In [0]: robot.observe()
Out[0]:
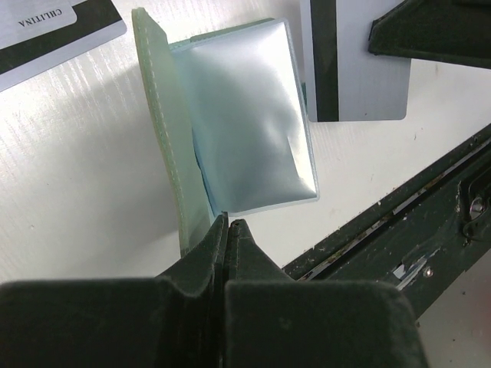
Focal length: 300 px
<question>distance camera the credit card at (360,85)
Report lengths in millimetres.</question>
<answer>159 mm.</answer>
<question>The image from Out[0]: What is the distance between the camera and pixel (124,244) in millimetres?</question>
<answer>162 mm.</answer>
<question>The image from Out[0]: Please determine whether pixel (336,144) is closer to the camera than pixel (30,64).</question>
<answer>No.</answer>
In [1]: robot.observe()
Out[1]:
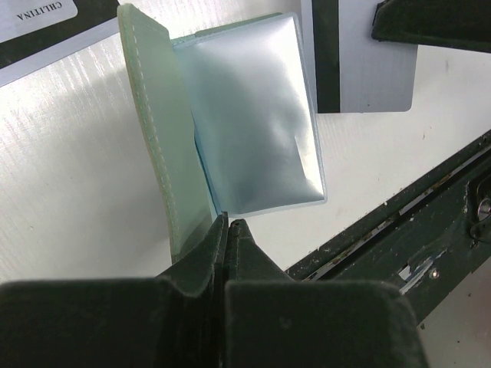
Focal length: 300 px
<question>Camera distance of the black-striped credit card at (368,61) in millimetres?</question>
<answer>146 mm.</answer>
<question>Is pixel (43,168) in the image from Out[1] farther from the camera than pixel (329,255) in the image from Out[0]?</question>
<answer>No.</answer>
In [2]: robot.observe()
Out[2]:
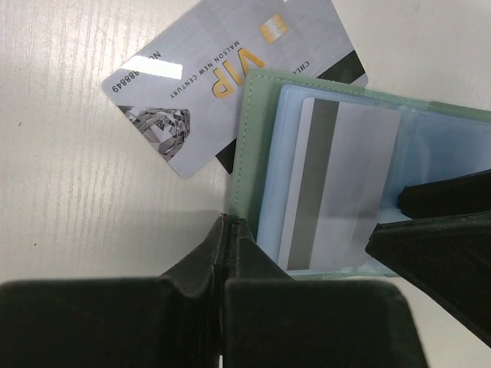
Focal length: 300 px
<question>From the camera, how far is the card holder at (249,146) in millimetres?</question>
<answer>140 mm.</answer>
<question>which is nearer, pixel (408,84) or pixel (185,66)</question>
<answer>Pixel (185,66).</answer>
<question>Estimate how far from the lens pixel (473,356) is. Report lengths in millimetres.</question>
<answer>224 mm.</answer>
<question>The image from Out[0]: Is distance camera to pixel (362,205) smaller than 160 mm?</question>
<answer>No.</answer>
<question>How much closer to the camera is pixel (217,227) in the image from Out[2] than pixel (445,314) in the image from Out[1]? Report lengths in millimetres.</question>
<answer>216 mm.</answer>
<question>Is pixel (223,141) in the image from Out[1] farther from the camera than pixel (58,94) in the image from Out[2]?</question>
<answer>Yes.</answer>
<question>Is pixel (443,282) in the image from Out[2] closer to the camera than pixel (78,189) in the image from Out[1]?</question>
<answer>Yes.</answer>
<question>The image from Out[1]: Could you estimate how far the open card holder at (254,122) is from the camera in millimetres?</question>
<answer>156 mm.</answer>
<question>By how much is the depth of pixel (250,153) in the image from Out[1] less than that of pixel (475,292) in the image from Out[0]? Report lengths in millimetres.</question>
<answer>221 mm.</answer>
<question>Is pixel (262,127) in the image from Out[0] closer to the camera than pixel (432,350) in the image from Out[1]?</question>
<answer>Yes.</answer>
